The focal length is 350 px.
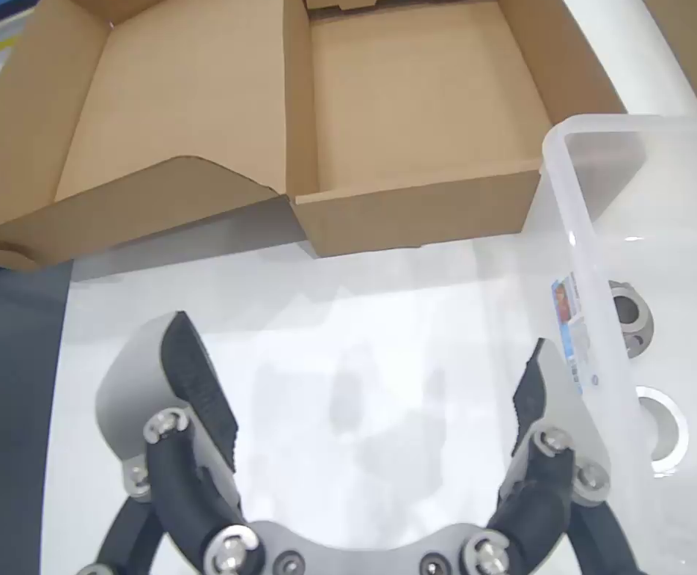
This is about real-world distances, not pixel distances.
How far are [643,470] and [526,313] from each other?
0.125m

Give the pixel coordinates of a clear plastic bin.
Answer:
(585, 229)

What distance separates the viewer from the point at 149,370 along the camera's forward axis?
8.7cm

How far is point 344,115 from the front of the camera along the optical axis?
1.023 feet

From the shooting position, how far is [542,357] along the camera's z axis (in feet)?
0.348

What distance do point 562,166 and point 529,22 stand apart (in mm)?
221

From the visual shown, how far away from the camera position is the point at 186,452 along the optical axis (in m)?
0.077

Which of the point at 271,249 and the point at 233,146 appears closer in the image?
the point at 233,146

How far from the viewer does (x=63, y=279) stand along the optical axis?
0.438 meters

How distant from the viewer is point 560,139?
0.174 m

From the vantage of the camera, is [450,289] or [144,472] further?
[450,289]

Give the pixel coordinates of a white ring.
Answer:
[666,427]

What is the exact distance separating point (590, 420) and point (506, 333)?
0.145 m

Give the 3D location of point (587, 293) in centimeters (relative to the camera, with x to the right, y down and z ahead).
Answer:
(10.2, 0.2, 14.9)

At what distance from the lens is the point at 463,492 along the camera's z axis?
191 mm

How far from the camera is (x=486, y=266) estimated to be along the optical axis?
245mm

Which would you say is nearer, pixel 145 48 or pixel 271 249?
pixel 271 249

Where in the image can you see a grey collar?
(629, 315)

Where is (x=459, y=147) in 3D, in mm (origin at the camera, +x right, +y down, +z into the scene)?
(88, -110, 290)

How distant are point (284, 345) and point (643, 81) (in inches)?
15.21
